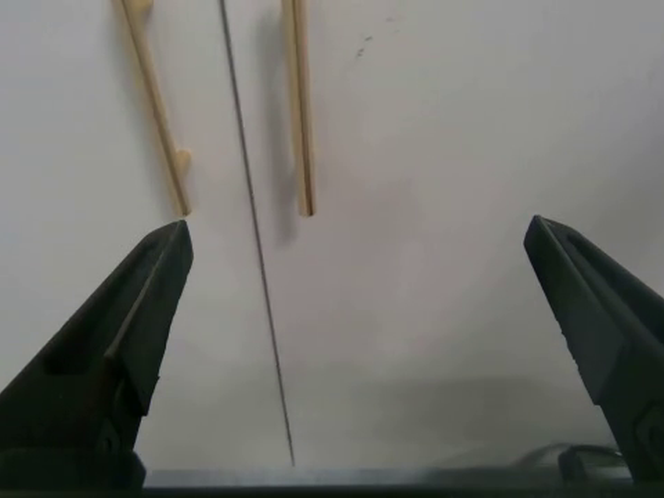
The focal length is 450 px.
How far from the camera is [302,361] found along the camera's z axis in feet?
1.415

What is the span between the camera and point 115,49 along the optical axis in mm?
232

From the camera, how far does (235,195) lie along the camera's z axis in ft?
0.978

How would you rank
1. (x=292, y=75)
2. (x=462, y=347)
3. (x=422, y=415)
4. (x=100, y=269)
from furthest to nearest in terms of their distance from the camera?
(x=422, y=415)
(x=462, y=347)
(x=100, y=269)
(x=292, y=75)

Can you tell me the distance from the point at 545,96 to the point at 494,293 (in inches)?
6.69

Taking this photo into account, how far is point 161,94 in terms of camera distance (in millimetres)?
251

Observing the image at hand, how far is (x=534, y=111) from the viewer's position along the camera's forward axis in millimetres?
264

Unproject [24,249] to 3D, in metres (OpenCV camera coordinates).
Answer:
(-0.222, 0.000, 0.321)

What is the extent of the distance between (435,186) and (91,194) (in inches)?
8.84

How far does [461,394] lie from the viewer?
484 mm

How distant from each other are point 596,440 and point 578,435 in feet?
0.116

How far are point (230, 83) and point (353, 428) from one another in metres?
0.422

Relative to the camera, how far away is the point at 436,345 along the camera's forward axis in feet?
1.374

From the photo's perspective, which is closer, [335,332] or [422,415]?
[335,332]

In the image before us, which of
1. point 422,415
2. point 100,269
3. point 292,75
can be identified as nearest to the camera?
point 292,75

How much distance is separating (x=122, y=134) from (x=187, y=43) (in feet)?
0.230

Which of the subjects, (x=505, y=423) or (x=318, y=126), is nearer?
(x=318, y=126)

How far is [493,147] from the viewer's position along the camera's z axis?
0.280 metres

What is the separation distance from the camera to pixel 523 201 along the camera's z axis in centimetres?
30.9

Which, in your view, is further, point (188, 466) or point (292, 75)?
point (188, 466)

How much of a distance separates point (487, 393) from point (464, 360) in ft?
0.249

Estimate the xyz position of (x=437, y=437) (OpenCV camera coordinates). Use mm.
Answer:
(131, 234, 554)

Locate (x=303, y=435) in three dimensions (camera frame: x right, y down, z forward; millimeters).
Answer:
(-34, 223, 537)
